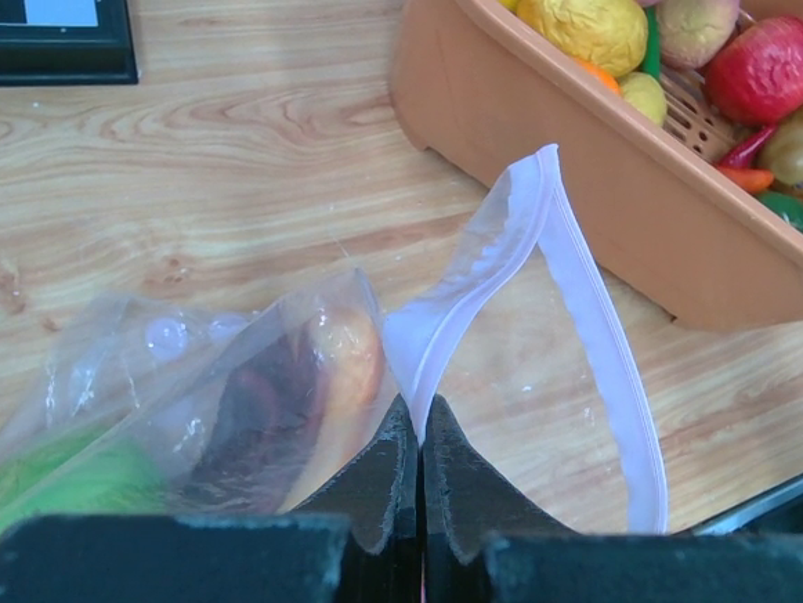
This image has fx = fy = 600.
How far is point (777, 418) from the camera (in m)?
0.49
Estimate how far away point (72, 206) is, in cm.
35.9
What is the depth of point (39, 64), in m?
0.35
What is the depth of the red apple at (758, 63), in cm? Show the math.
Actual span ≈ 6.9 cm
Endpoints: (738, 37), (795, 109)
Apparent span = sqrt((795 - 738)^2 + (109 - 37)^2) = 92 px
Distance from the camera = focal length * actual span / apparent span = 600 * 6.9 / 92 = 45.0 cm
